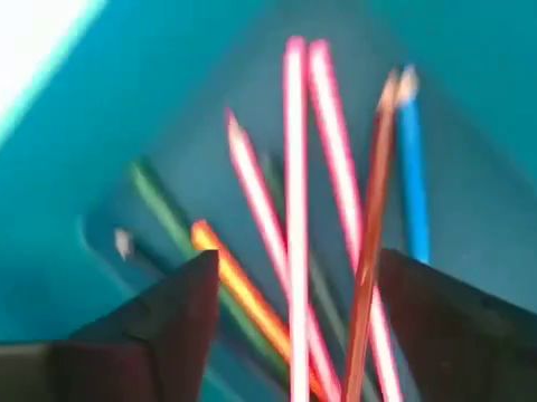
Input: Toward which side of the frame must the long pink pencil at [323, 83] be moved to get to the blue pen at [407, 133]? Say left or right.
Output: Right.
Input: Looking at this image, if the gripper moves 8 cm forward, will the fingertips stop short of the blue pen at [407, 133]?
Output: No.
